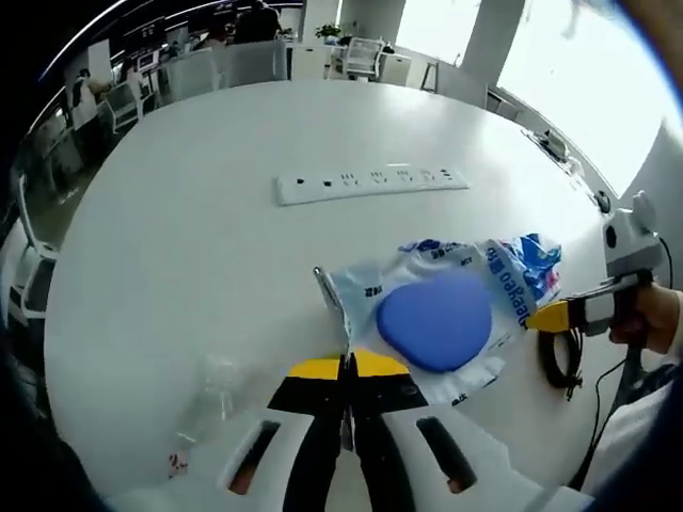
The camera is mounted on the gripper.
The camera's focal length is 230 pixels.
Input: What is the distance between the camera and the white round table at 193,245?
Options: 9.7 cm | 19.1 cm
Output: 19.1 cm
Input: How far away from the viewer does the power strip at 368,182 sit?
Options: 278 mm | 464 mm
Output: 278 mm
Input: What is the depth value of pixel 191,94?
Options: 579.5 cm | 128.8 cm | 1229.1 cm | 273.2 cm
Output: 128.8 cm
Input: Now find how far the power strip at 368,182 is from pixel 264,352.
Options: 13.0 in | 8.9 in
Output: 8.9 in
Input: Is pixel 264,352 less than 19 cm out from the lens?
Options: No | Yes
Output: Yes
